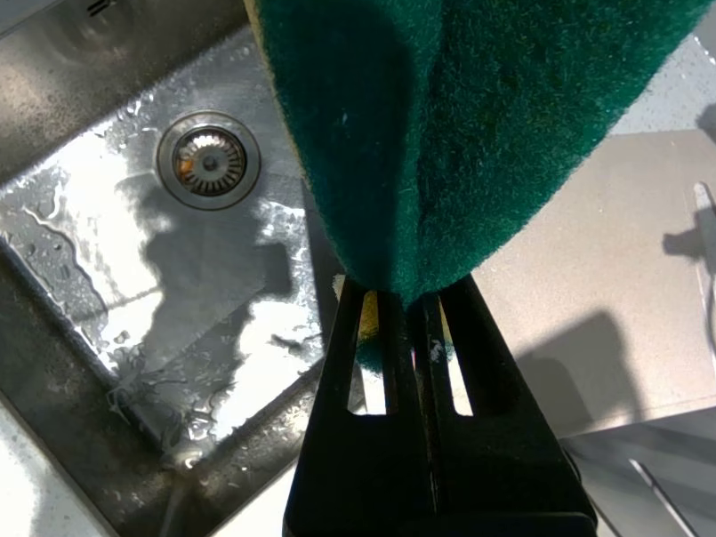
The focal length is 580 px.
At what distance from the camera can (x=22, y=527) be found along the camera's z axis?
398 millimetres

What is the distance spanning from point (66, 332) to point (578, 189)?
54.2 centimetres

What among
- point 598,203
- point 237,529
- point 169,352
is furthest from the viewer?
point 169,352

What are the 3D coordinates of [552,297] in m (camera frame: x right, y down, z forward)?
(0.162, 0.024, 0.486)

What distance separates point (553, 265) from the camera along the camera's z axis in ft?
1.607

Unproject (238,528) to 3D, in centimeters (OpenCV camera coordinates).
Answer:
(-8.8, 19.0, 42.4)

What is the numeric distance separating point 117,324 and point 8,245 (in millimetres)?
146

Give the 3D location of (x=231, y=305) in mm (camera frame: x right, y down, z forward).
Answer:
(-147, 42, 672)

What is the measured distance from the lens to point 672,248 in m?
0.518

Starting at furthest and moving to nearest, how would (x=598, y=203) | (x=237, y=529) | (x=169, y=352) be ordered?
(x=169, y=352) > (x=598, y=203) > (x=237, y=529)

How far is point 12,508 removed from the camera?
398mm

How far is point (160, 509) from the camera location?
0.512 m

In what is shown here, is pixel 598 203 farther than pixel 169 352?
No

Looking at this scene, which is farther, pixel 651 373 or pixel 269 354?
pixel 269 354

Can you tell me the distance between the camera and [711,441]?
70.3 cm

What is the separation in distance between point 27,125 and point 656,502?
1.041 m

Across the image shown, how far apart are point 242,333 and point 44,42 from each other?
13.80 inches

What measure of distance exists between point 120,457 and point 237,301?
212mm

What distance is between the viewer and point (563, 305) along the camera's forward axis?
0.487 m

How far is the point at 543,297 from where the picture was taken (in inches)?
19.07

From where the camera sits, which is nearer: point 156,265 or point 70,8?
point 70,8

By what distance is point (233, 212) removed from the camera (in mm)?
686

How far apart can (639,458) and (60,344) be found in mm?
840
